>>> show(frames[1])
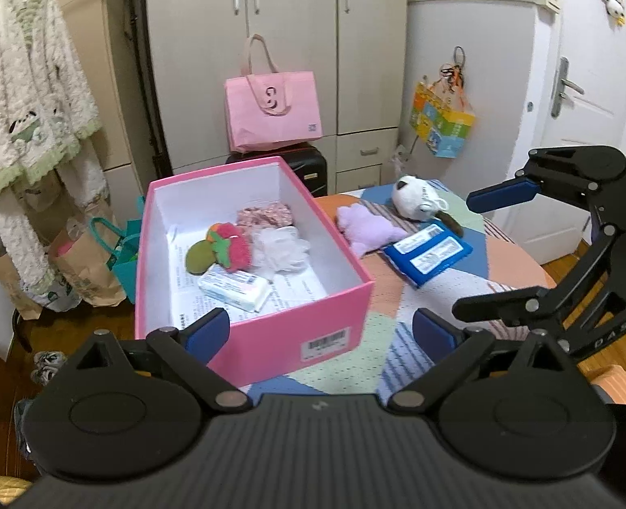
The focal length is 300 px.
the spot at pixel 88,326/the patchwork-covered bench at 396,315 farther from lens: The spot at pixel 88,326.
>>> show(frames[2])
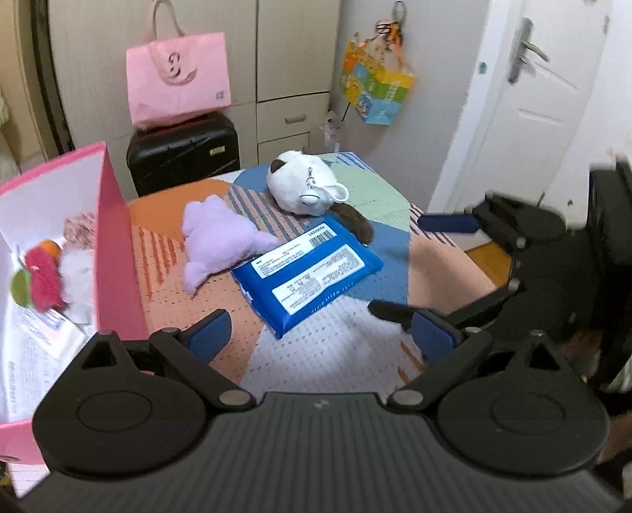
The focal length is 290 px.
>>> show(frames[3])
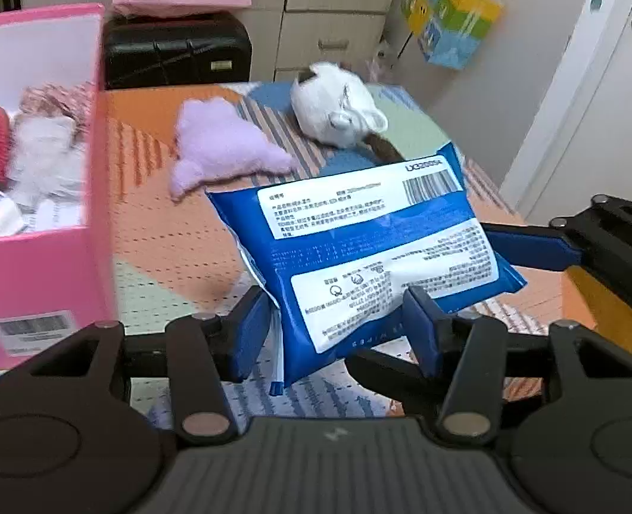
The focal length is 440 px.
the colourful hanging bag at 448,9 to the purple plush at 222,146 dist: 0.732 m.
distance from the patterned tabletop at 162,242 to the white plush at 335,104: 0.186 m.
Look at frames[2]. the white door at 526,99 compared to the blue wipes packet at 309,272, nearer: The blue wipes packet.
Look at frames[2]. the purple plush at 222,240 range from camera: 0.265 m.
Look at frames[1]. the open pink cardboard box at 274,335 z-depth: 0.241 m.
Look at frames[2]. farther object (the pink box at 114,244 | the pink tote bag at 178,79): The pink tote bag.
